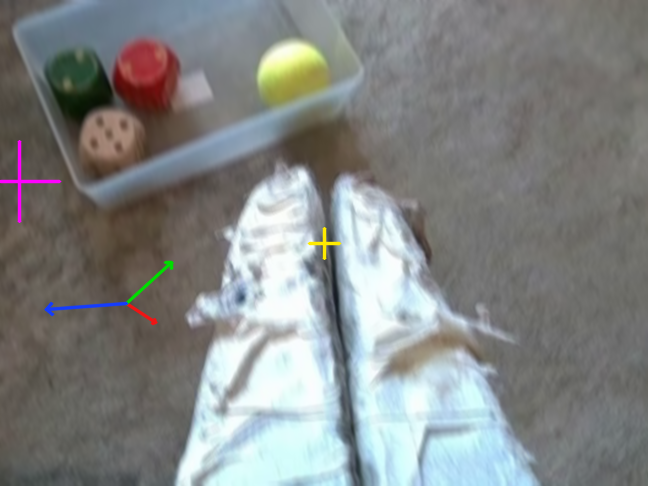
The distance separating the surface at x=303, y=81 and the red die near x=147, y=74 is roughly 0.140 m.
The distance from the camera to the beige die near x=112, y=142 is 0.675 m.
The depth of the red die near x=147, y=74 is 0.700 m.
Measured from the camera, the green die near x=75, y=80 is 0.689 m away.
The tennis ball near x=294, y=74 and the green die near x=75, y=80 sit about 0.197 m from each other.
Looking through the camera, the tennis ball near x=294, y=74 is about 0.710 m away.
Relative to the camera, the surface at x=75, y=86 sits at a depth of 0.687 m.
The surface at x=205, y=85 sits 0.759 m from the camera.
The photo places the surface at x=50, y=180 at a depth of 0.716 m.
